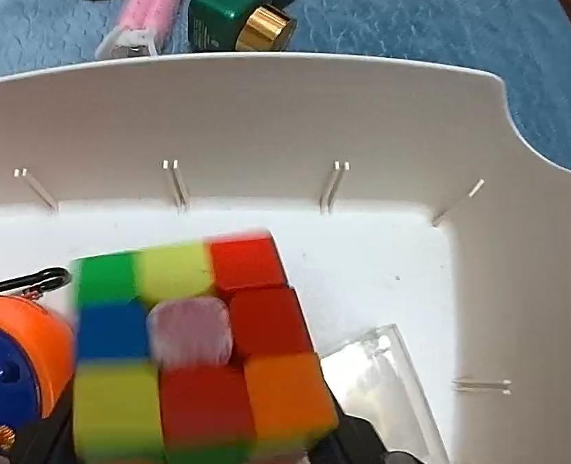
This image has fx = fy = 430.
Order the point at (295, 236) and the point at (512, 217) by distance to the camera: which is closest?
point at (512, 217)
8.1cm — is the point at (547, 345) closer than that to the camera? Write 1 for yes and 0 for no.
0
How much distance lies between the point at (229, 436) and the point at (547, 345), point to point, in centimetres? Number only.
10.2
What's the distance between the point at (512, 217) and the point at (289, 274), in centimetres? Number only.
8.8
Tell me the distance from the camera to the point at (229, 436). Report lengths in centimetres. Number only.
7.5
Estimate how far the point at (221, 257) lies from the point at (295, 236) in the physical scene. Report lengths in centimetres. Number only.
7.6
